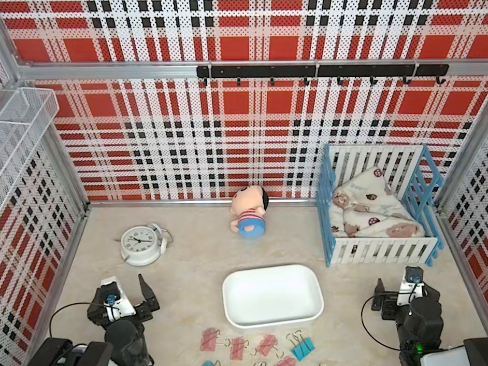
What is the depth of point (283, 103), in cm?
101.9
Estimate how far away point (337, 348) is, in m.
0.928
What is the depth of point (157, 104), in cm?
101.7
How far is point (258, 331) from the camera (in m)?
0.939
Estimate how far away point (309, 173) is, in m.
1.229
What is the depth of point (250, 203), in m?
1.128
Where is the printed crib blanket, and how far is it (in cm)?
(367, 205), 119.1 cm
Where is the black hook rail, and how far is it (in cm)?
(203, 72), 89.9 cm
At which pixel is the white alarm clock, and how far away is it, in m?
(141, 245), 1.073 m
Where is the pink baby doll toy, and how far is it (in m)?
(249, 202), 1.131 m
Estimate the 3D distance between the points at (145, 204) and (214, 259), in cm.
35.6
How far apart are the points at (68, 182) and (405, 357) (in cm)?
103.7
